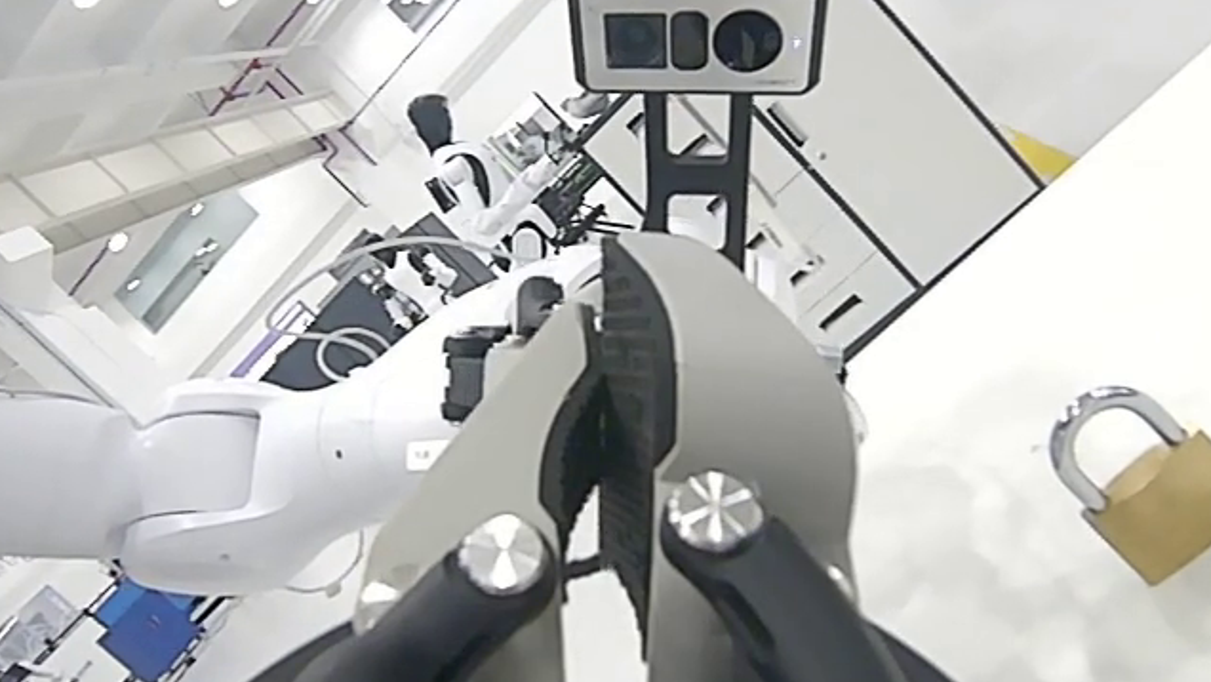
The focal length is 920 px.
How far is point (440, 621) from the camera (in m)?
0.080
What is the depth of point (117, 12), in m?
5.220
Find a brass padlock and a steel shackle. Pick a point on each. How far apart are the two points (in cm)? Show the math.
Brass padlock: at (1175, 500), depth: about 27.5 cm
Steel shackle: at (1082, 408), depth: about 27.8 cm
Offset across the image: about 4.0 cm
Depth offset = 27.8 - 27.5 = 0.3 cm
Straight-line distance = sqrt(offset across the image^2 + depth offset^2) = sqrt(4.0^2 + 0.3^2) = 4.0 cm
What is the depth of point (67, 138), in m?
5.541
